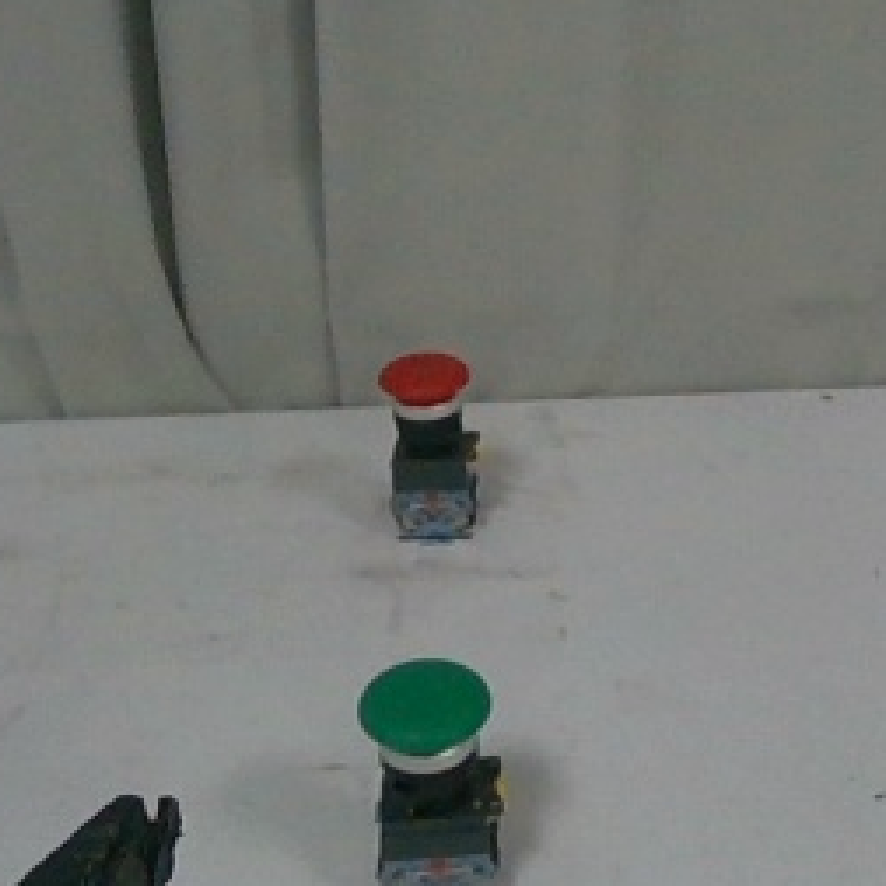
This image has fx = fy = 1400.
Operator: Would getting the red button at [428, 376] to the green button at [428, 709] involve moving it closer to the camera or farther from the camera?
Robot: Closer.
Operator: is a 2 centimeters opening between the fingers wide enough for the green button at [428, 709]? (Y/N)
Robot: N.
Operator: Looking at the picture, is the green button at [428, 709] down or up from the red button at [428, 376]? Just say which.
Robot: Down.
